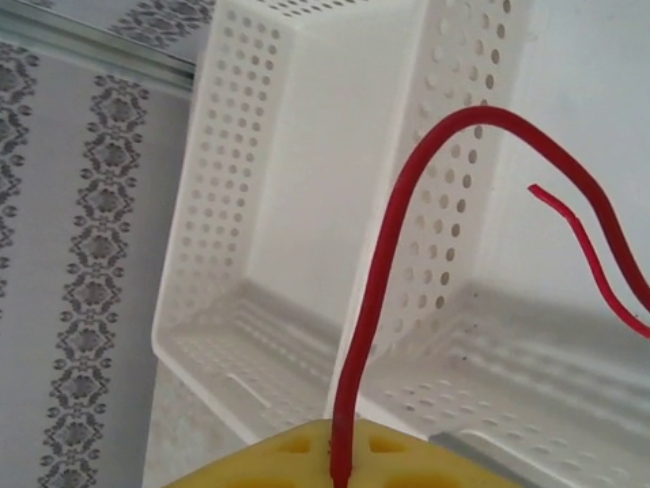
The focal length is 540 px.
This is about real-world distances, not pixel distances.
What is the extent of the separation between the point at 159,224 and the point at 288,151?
1.025ft

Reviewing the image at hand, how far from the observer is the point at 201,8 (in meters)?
0.555

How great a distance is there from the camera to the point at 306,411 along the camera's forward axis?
0.386 metres

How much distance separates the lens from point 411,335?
31.4 cm

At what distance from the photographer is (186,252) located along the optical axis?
49.5 cm

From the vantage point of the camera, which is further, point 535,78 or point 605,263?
point 535,78

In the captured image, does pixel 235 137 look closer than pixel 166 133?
Yes

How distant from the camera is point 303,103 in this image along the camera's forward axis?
48.9 centimetres

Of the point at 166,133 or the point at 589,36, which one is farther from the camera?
the point at 166,133

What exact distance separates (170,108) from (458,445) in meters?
0.631

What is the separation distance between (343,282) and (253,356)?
11.3cm

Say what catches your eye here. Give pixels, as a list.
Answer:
- single red cable (482, 114)

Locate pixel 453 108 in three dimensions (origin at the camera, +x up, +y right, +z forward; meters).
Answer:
(0.076, 0.072, 0.297)

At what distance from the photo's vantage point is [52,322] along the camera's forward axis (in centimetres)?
66.0

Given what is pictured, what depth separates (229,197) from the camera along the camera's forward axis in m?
0.509

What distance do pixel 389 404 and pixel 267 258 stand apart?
259 millimetres

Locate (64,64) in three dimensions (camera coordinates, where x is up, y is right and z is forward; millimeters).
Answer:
(217, -315, 651)

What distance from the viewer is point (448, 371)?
322 mm
